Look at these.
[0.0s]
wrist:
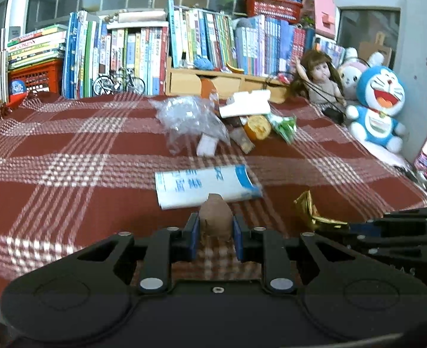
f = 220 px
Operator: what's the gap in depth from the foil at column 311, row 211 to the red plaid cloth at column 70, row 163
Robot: 7.0 centimeters
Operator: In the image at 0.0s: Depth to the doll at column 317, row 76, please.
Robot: 62.4 centimeters
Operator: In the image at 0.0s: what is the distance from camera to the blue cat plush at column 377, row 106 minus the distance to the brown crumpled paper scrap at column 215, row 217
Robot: 34.3 centimeters
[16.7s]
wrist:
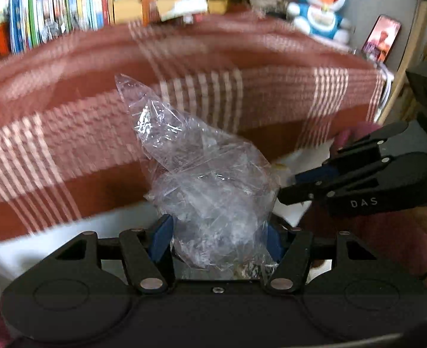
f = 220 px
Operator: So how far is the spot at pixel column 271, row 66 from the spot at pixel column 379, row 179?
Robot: 19.8 centimeters
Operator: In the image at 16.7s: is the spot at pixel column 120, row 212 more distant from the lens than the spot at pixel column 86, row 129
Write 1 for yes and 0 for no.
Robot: 1
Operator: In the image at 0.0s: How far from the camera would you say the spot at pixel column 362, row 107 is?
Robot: 52.0 centimeters
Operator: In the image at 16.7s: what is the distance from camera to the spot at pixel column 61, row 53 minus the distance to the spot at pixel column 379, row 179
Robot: 18.2 centimeters
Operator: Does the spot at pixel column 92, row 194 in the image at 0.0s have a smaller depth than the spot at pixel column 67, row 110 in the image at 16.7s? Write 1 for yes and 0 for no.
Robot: 0
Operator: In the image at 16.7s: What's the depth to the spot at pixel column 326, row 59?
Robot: 31.9 centimeters
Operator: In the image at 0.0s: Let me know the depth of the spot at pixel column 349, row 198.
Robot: 27.5 centimeters
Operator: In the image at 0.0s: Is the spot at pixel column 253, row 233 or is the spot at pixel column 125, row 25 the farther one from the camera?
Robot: the spot at pixel column 125, row 25
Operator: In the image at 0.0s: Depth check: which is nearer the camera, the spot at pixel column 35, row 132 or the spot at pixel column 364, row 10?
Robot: the spot at pixel column 35, row 132
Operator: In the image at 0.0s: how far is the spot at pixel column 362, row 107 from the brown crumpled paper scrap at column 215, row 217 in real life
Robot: 61.7 centimeters
